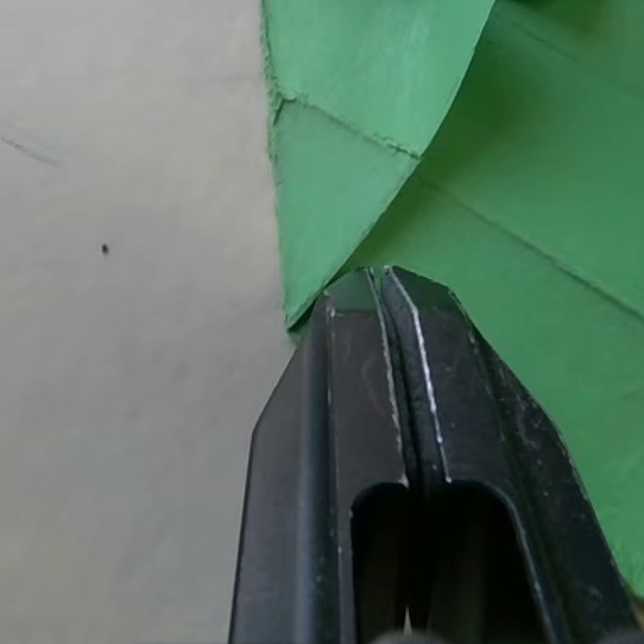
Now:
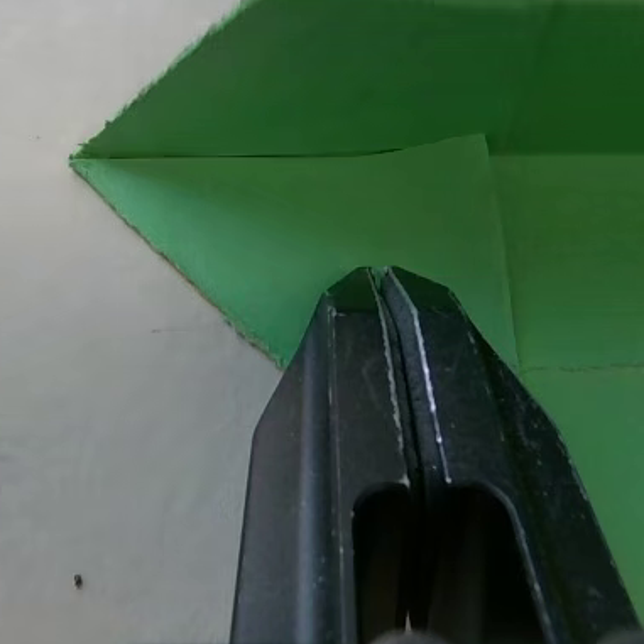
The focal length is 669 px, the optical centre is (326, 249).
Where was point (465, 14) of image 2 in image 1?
out of view
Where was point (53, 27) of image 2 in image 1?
out of view
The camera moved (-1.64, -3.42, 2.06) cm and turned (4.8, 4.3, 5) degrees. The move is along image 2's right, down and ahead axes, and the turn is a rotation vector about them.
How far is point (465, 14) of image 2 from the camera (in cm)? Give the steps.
In image 1: out of view, so can't triangulate
Depth ~ 8.3 cm
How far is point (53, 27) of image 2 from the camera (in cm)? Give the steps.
In image 1: out of view, so can't triangulate
Depth ~ 12.3 cm
